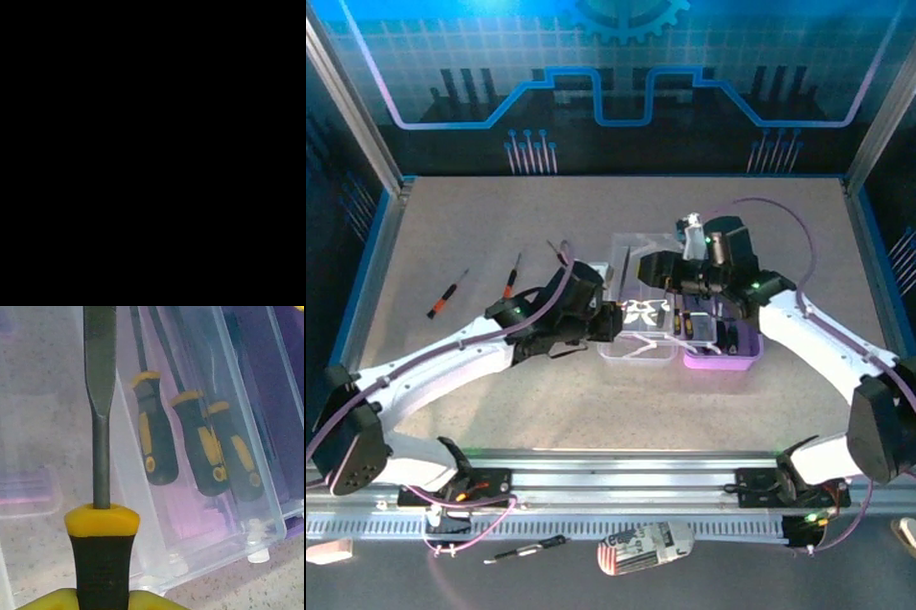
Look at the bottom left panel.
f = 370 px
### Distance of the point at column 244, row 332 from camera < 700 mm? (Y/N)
Y

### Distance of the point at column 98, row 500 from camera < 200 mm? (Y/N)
Y

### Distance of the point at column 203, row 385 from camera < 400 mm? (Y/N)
Y

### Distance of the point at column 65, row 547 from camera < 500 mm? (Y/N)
Y

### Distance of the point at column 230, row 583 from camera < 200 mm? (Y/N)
N

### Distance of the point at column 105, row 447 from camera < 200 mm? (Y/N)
Y

